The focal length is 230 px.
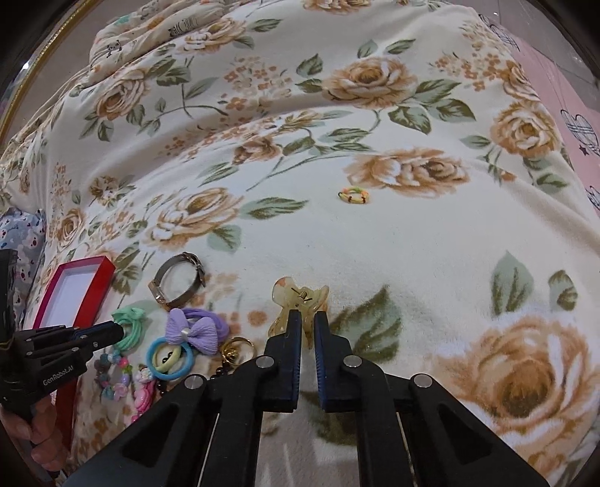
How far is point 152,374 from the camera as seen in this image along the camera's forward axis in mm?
142

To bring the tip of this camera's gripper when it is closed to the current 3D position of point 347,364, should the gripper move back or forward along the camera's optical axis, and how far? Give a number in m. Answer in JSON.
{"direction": "back", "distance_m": 0.053}

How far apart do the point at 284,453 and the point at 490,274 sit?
0.186 meters

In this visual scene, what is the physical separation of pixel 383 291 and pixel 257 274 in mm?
101

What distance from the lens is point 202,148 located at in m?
0.408

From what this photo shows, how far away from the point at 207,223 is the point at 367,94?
1.270ft

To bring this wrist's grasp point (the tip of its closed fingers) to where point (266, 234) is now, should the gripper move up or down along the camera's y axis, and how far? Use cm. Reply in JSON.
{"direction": "up", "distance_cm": 5.8}

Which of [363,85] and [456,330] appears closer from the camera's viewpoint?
[456,330]

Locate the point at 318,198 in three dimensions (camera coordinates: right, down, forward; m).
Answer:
(0.014, -0.061, 0.238)

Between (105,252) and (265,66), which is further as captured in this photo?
(265,66)

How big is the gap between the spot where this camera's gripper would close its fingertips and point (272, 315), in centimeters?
4.1

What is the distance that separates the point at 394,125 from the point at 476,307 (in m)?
0.338

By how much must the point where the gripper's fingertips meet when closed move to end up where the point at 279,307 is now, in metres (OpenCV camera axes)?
(-0.019, 0.000, 0.036)

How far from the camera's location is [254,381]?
67 mm

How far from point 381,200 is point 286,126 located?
278 millimetres

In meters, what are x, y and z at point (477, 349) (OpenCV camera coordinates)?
(0.110, 0.059, 0.108)

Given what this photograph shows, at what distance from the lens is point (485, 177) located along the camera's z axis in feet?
0.717

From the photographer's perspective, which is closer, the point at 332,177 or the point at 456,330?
the point at 456,330

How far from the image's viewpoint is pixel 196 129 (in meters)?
0.402

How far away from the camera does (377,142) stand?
1.009 ft

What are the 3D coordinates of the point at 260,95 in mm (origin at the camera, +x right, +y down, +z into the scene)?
(-89, -327, 379)

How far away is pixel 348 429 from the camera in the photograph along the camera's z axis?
0.098 meters

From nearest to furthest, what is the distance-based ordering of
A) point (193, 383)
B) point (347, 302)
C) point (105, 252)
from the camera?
point (193, 383) < point (347, 302) < point (105, 252)

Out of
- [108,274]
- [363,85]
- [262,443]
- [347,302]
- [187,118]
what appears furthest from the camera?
[187,118]

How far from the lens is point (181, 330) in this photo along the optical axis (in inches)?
5.74

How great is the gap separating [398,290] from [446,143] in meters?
0.303

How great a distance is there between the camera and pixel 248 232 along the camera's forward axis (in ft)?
0.740
